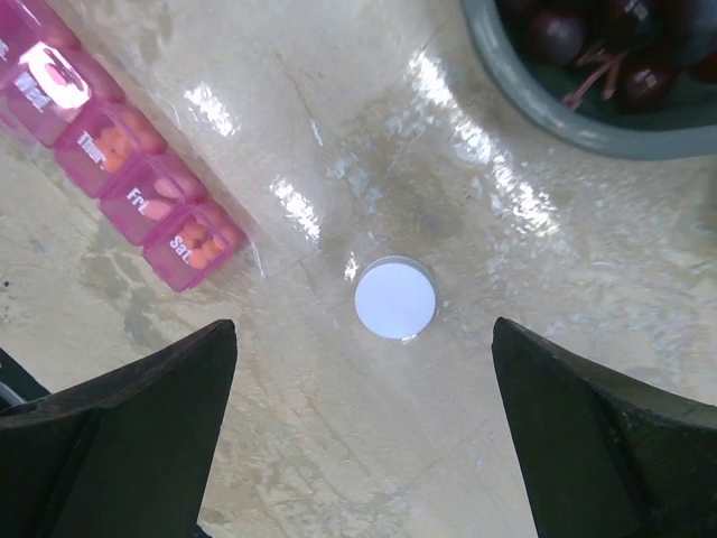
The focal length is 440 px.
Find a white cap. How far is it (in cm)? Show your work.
Pixel: (396, 297)
Edges: (396, 256), (396, 339)
Apparent span = 339 − 256 = 83 px
Physical span ≈ 4.0 cm
Distance from the camera = focal length × physical span / apparent span = 440 × 4.0 / 83 = 21.2 cm
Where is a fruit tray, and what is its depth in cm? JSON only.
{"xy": [560, 118], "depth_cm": 13.2}
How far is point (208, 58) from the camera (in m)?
0.197
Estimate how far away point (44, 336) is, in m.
0.252
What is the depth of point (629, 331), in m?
0.215
